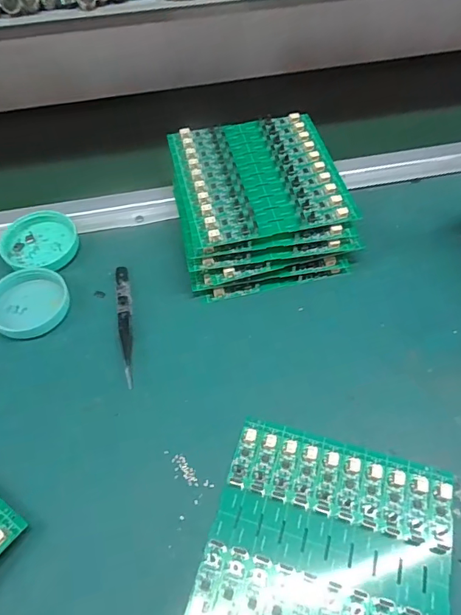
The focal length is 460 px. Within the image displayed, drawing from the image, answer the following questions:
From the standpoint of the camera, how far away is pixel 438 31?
2.021 feet

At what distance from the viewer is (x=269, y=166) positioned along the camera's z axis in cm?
40.2

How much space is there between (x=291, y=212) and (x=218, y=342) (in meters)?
0.120

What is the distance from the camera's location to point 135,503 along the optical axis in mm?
292

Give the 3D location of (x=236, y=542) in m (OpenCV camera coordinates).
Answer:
(0.004, 0.143, 0.276)

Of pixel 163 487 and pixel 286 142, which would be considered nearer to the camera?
pixel 163 487

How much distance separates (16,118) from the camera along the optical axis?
699mm

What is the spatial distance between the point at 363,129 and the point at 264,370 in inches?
20.19

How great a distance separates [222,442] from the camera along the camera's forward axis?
0.316 metres

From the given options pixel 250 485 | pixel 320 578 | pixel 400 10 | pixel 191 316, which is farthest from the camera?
pixel 400 10

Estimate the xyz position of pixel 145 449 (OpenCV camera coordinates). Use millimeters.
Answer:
(-59, 98, 313)

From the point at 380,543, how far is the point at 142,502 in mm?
149

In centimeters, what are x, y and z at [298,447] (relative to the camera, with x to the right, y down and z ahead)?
(4.6, 9.6, 31.2)

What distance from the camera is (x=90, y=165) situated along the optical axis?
0.776m

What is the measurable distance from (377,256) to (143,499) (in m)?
0.279

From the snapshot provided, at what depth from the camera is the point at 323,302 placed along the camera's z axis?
385mm

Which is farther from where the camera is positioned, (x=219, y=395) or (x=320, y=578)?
(x=219, y=395)

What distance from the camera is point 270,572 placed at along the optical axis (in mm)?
266

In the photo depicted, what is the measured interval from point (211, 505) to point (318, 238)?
0.218m

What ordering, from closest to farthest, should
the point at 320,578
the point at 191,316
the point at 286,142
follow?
the point at 320,578
the point at 191,316
the point at 286,142

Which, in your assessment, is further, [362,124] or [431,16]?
[362,124]

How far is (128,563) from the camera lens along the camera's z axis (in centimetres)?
27.5

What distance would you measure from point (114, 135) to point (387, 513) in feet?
2.234
